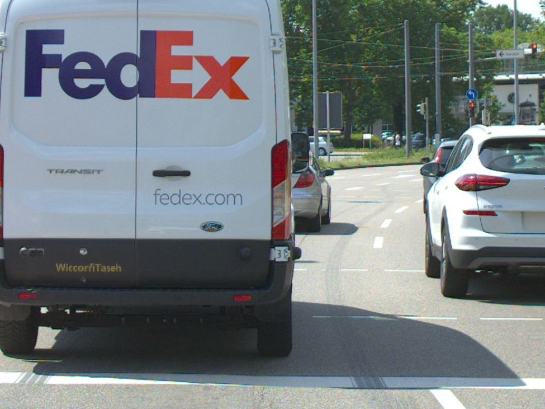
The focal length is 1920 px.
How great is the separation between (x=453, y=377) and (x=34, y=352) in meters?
2.63

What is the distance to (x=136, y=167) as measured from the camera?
38.4 ft

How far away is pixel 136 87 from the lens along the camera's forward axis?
11.7 m

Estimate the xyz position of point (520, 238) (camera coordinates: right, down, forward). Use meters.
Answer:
(2.21, 0.30, 17.16)

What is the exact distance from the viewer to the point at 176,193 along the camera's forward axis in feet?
38.4

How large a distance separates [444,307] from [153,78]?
605 cm

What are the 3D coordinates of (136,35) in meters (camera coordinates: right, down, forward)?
(-0.84, -1.03, 11.75)

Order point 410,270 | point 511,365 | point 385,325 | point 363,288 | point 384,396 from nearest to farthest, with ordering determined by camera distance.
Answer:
point 384,396 → point 511,365 → point 385,325 → point 363,288 → point 410,270

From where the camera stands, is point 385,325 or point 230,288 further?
point 385,325

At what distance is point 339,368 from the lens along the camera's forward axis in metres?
12.6

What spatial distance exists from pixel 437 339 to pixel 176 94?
3591 millimetres

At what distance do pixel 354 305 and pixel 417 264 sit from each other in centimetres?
588

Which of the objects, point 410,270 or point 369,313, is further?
point 410,270

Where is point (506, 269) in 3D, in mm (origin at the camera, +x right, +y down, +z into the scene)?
(2189, 607, 18085)

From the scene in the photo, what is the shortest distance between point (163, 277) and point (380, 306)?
226 inches

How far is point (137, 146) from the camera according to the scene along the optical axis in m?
11.7

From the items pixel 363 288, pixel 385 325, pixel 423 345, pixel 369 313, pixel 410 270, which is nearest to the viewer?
pixel 423 345

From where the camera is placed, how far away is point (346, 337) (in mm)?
14507

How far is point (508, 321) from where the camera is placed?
1592 centimetres

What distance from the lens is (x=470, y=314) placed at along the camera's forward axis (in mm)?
16581

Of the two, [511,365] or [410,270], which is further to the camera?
[410,270]

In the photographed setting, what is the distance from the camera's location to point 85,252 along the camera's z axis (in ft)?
38.2

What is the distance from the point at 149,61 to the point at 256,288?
1.53 metres
